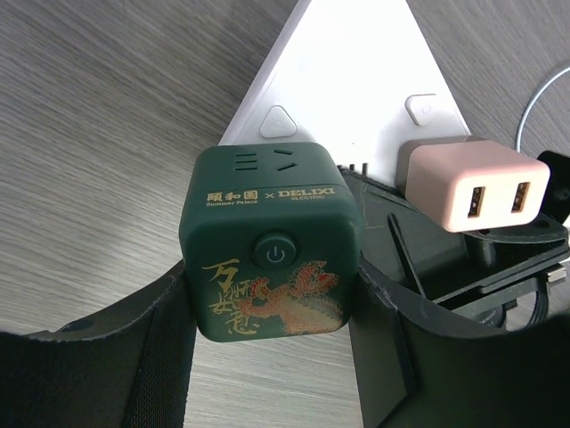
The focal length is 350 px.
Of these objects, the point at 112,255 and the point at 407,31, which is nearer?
the point at 407,31

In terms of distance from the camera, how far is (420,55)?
0.146 metres

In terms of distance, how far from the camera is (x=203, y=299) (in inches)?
4.44

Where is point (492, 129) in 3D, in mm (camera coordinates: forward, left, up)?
(305, -182, 76)

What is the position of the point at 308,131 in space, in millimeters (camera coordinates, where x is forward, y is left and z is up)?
(154, -10, 37)

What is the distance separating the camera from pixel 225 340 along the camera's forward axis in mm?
123

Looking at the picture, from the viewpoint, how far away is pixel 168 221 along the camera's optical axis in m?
0.218

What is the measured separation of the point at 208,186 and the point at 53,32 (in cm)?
12.7

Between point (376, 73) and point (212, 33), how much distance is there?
0.332 feet

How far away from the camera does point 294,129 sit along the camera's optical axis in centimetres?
15.3

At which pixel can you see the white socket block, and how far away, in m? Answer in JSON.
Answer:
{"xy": [346, 98], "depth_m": 0.149}

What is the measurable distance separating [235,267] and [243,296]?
12 mm

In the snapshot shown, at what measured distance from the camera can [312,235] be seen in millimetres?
107

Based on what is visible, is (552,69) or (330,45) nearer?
(330,45)

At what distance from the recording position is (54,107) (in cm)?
17.6

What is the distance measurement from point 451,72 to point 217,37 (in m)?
0.181

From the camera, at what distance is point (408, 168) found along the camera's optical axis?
6.14 inches

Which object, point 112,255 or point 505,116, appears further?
point 505,116
